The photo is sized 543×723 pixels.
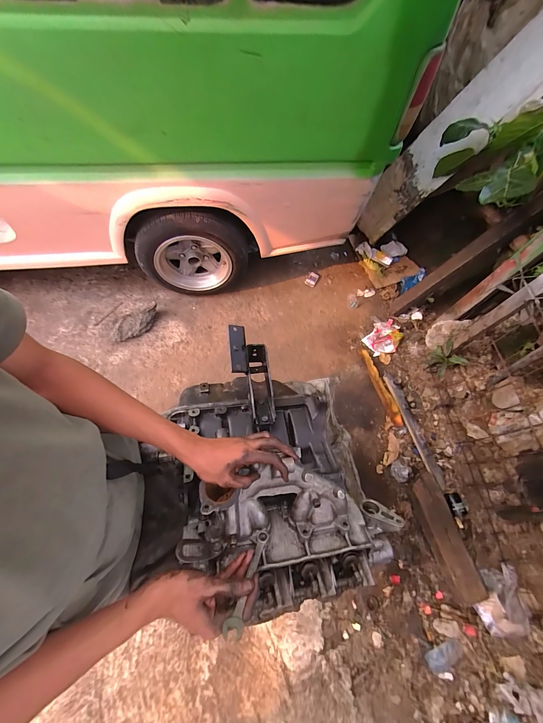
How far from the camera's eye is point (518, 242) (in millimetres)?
1159

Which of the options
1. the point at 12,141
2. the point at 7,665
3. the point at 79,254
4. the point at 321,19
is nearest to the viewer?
the point at 7,665

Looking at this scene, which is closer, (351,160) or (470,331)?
(351,160)

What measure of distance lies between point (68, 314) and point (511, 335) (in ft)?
6.80

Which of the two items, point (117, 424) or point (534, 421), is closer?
point (117, 424)

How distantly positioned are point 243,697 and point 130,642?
0.44 meters

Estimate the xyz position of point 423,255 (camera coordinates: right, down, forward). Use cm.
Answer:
(89.7, -62.7, 166.8)

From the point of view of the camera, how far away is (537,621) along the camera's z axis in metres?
0.97

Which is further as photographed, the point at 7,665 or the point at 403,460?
the point at 403,460

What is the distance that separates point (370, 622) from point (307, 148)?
5.679 ft

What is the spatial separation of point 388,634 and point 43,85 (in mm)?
2071

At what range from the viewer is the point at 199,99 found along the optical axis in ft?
2.74

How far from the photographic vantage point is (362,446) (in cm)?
131.0

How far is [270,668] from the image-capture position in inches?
39.84

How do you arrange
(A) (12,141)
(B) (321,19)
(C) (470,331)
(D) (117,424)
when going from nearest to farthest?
(D) (117,424)
(B) (321,19)
(A) (12,141)
(C) (470,331)

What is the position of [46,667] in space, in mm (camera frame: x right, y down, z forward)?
(-232, 317, 293)

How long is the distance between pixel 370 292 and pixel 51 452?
1699mm

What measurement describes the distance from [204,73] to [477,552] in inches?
73.90

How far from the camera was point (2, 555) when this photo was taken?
219mm

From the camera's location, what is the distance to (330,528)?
19.03 inches

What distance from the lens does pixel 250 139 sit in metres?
0.92

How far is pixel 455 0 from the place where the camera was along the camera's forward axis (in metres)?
0.73

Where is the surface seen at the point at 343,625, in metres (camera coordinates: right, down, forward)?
(0.270, 0.996, 1.067)
